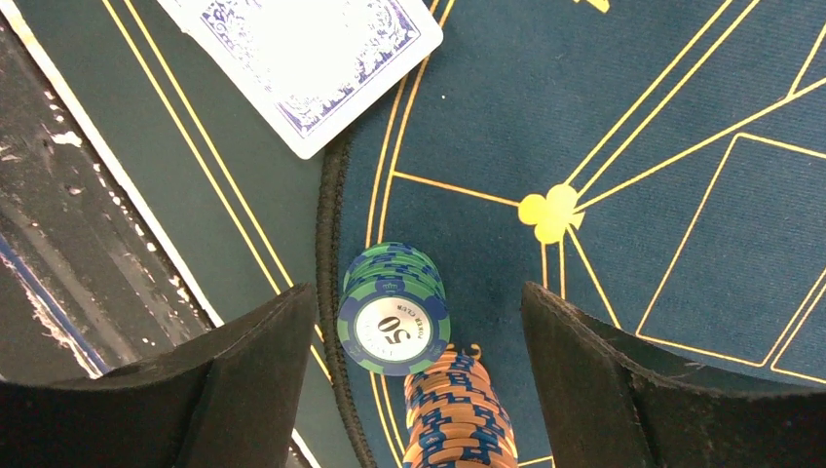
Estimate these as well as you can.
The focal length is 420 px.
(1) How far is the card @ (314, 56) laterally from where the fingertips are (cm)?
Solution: My estimate is 3.2 centimetres to the left.
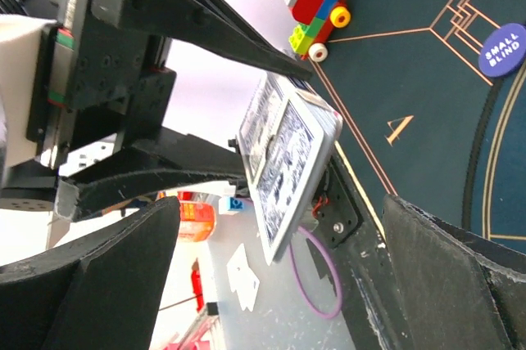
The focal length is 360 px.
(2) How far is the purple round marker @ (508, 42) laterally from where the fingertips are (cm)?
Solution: My estimate is 20.0 centimetres to the right.
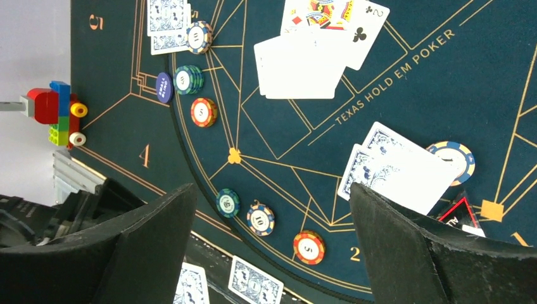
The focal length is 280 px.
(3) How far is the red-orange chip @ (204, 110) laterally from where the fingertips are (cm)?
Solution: My estimate is 9.5 centimetres to the left.
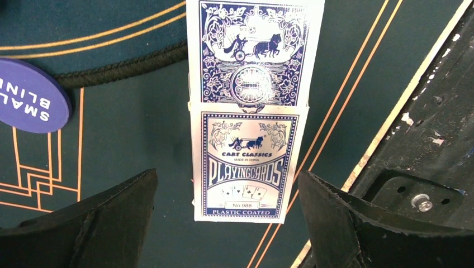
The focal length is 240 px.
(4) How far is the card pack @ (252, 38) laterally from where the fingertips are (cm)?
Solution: My estimate is 1.4 centimetres to the right.
